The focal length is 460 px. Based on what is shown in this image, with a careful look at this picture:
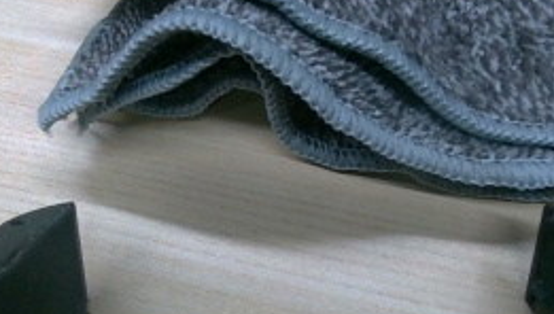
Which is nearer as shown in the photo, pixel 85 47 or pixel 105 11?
pixel 85 47

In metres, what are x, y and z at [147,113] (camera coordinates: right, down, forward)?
(-0.032, -0.011, 0.114)

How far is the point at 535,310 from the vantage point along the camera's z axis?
93 millimetres

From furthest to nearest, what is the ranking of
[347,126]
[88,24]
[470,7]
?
[88,24] > [470,7] > [347,126]

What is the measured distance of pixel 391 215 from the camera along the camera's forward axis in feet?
0.345

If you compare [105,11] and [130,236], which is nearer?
[130,236]

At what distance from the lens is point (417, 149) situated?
0.093 metres

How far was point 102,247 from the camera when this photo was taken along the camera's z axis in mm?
101

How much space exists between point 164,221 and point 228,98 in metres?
0.037

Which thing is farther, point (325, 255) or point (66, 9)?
point (66, 9)

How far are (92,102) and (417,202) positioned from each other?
7.4 centimetres

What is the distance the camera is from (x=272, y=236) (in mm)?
103

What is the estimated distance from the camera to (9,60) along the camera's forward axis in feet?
0.419

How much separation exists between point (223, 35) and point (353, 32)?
2.5 centimetres

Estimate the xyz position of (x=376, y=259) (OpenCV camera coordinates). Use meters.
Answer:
(0.022, 0.023, 0.100)

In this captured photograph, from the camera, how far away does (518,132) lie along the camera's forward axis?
0.096 metres

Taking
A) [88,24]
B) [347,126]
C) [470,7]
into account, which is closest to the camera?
[347,126]

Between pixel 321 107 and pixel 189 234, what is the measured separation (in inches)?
1.65

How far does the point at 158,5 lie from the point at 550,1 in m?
0.091

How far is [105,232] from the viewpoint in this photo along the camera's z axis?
103 millimetres

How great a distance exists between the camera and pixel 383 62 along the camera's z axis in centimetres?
9.0

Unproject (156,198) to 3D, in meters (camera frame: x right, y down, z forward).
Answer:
(-0.029, 0.010, 0.107)

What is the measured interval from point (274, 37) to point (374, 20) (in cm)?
2.2
